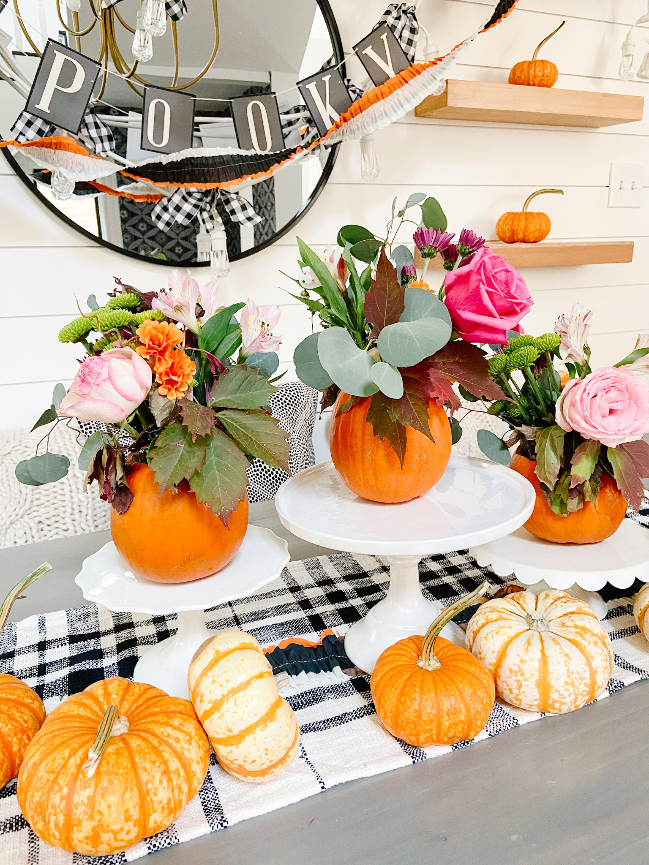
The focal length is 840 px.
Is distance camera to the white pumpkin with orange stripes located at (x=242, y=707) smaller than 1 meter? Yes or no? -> yes
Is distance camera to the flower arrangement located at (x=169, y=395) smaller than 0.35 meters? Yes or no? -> no
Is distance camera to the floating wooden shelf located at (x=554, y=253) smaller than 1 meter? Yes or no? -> no
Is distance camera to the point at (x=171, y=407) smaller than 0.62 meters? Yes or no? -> no
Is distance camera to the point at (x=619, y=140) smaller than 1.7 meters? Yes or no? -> no
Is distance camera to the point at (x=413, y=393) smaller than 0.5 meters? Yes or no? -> no
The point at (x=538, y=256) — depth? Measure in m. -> 2.256 meters
